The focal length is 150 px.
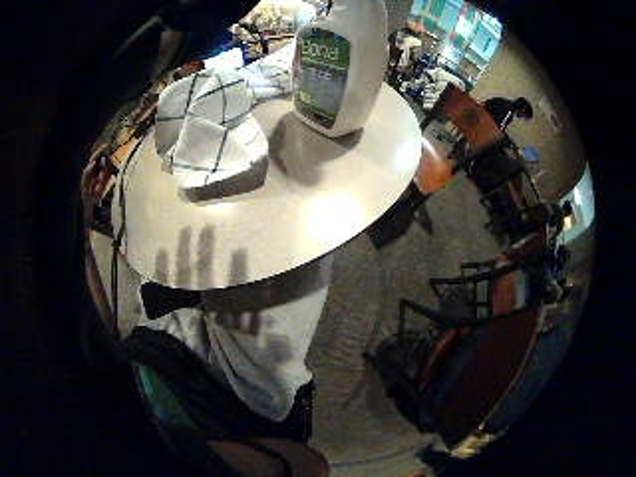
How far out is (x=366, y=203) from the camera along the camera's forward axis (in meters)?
0.138

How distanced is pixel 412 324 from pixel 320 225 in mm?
1242

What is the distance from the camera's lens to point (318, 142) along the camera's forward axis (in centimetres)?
17.1

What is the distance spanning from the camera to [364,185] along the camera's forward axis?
147mm

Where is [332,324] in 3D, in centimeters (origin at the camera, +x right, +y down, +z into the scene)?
(6.0, 57.2, 80.6)

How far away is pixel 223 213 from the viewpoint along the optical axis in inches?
4.72

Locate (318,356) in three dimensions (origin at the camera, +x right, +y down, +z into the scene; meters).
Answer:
(-0.024, 0.781, 0.743)

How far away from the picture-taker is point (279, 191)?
0.454 ft

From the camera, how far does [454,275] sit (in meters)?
1.055

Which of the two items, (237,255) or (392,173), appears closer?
(237,255)

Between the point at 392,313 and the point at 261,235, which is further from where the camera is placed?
the point at 392,313

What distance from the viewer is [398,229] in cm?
103.8

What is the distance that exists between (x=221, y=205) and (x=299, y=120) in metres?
0.160

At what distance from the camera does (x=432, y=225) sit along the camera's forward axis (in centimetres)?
113.9

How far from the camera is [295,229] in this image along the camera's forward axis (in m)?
0.123

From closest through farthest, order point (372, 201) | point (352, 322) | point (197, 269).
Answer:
point (197, 269), point (372, 201), point (352, 322)

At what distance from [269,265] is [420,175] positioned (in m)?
0.719

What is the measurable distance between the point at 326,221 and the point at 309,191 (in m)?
0.036

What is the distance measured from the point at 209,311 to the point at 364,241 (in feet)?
2.995

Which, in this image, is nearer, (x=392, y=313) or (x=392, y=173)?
(x=392, y=173)

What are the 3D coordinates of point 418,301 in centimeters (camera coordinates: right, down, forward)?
(71.6, 53.6, 93.7)

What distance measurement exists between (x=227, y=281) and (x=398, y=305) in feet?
3.677

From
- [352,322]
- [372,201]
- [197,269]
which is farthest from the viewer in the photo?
[352,322]
